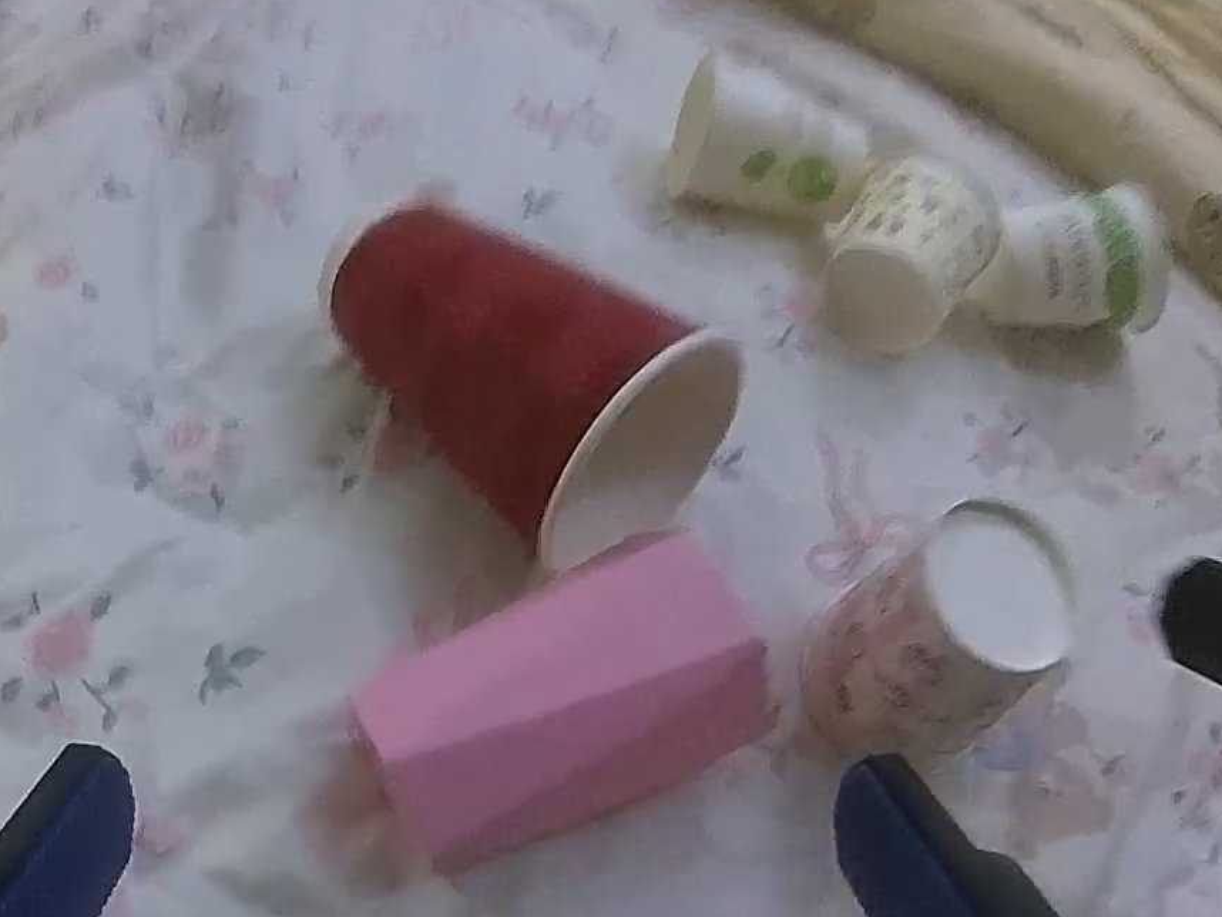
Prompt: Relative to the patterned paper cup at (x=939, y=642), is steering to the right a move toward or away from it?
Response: toward

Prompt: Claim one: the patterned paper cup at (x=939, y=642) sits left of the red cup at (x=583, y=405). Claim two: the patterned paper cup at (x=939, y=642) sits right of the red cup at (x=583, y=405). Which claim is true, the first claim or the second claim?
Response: the second claim

